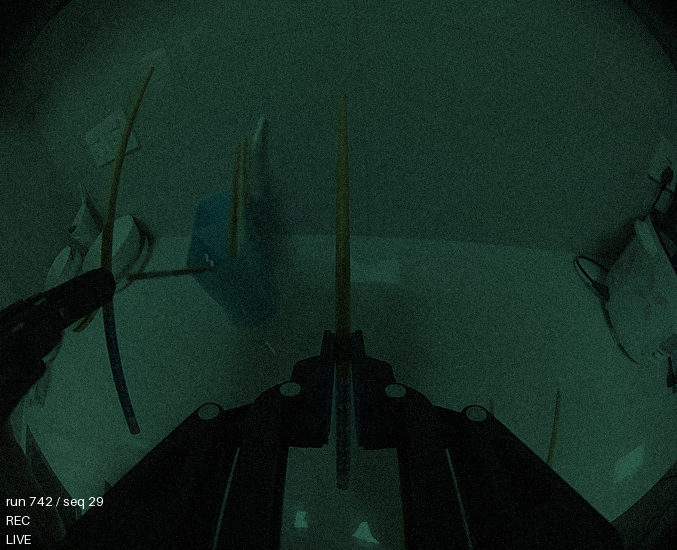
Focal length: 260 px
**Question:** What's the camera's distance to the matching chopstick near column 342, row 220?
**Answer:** About 0.132 m

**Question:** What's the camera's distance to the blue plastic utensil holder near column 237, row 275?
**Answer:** About 0.279 m

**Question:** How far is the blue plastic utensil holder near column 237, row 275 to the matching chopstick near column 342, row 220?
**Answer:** About 0.192 m

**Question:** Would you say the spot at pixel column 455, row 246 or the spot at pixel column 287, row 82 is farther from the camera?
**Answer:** The spot at pixel column 455, row 246

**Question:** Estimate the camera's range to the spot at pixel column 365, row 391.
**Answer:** About 0.077 m

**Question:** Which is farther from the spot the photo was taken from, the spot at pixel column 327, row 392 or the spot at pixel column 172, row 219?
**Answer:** The spot at pixel column 172, row 219

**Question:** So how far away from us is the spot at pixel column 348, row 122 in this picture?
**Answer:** About 0.279 m

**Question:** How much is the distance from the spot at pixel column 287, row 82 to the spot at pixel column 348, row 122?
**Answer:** About 0.091 m

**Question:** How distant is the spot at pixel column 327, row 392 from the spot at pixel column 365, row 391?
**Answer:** About 0.013 m

